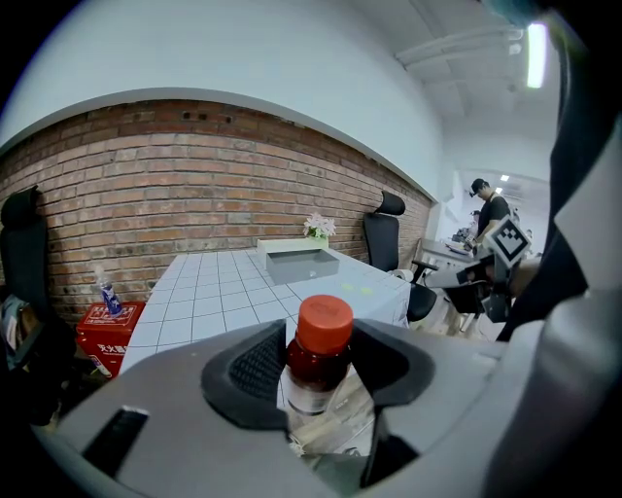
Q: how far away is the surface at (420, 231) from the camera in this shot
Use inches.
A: The camera is 83.5 inches from the surface at (420, 231).
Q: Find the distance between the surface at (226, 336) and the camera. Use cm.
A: Its depth is about 7.4 centimetres.
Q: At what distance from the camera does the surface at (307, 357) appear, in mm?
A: Around 87 millimetres.
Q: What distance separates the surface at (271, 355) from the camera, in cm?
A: Looks like 8.4 centimetres.
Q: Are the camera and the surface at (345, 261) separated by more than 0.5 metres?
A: Yes
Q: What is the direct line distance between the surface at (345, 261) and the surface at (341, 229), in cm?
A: Close to 41.9 centimetres.
